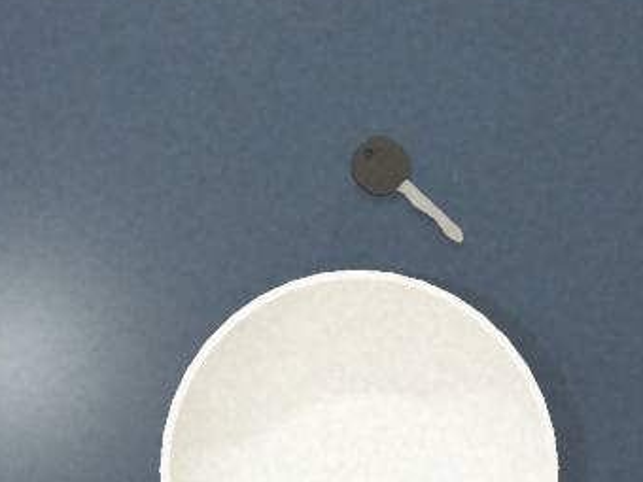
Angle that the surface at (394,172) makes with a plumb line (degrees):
89 deg
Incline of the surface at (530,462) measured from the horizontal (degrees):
62 deg
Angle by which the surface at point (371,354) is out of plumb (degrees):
59 deg
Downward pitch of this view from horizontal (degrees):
83 deg
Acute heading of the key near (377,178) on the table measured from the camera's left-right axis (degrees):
44 deg
